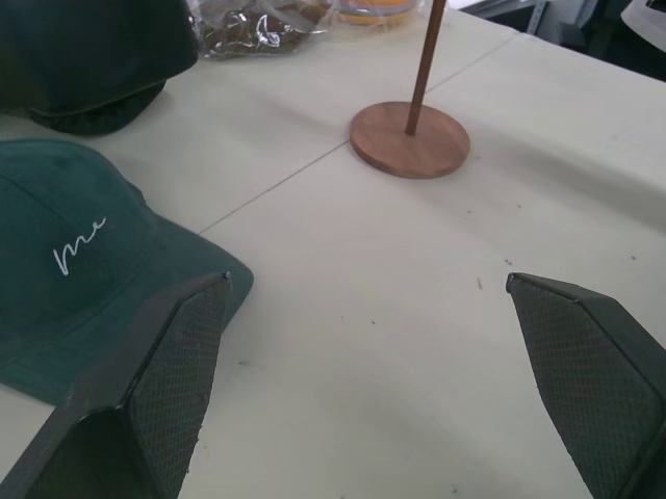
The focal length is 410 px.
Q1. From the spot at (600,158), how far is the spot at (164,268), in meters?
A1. 0.476 meters

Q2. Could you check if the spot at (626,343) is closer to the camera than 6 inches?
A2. yes

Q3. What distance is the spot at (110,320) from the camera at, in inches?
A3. 10.2 inches

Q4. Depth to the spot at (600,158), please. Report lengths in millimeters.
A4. 467 millimeters

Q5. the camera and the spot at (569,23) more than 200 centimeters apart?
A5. no

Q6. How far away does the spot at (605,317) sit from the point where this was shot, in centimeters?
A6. 7.2 centimeters

